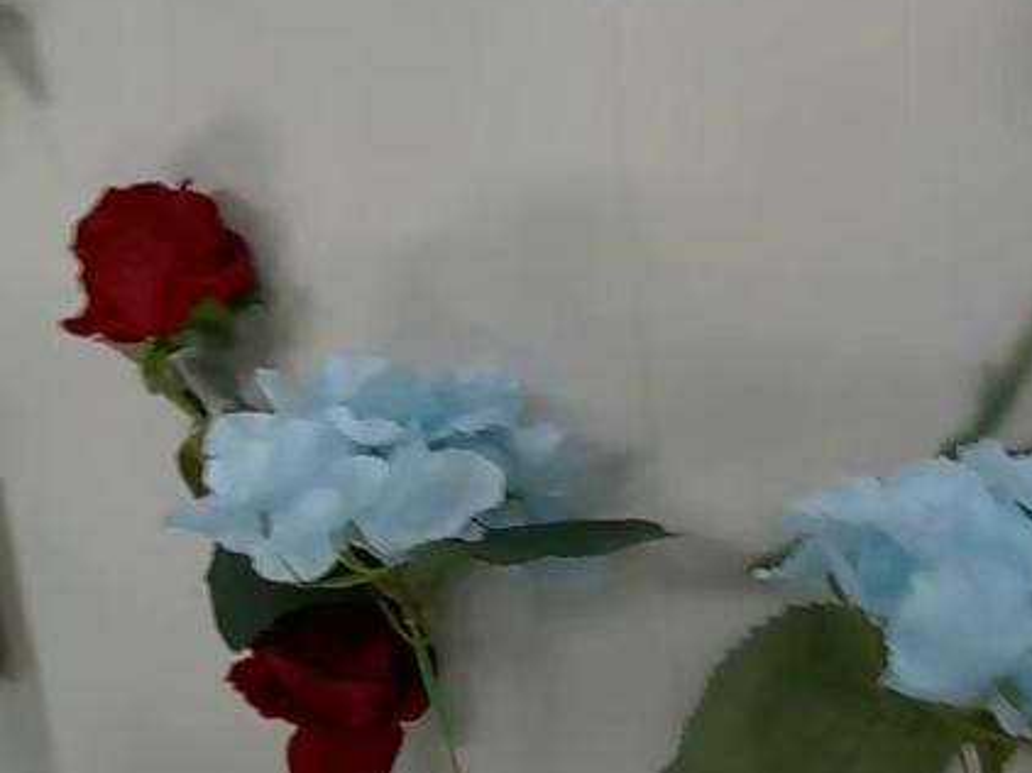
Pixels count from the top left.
The artificial red rose at pixel (x=140, y=262) has a width of 8 centimetres.
Of the leaf at pixel (x=800, y=725) and the artificial red rose at pixel (x=140, y=262), the camera is farther from the artificial red rose.
